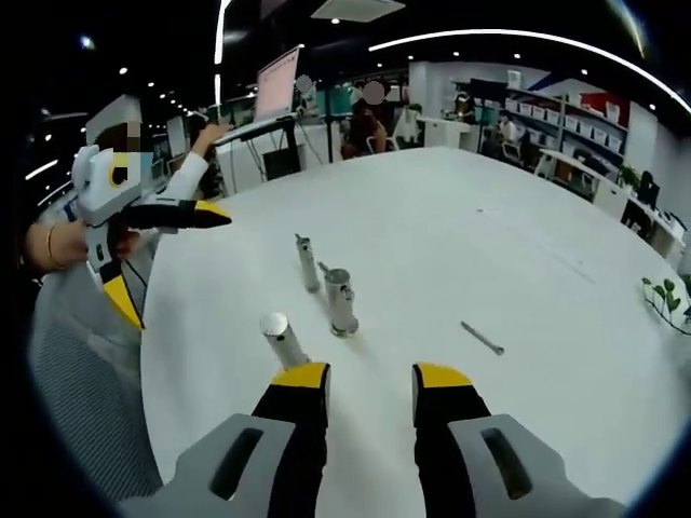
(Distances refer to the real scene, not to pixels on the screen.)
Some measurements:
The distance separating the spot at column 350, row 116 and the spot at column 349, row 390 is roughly 189 centimetres.
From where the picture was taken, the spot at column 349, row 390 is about 16 centimetres away.
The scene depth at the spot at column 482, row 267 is 26 centimetres.
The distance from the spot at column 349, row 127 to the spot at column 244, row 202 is 223 centimetres.
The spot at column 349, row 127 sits 223 centimetres from the camera.
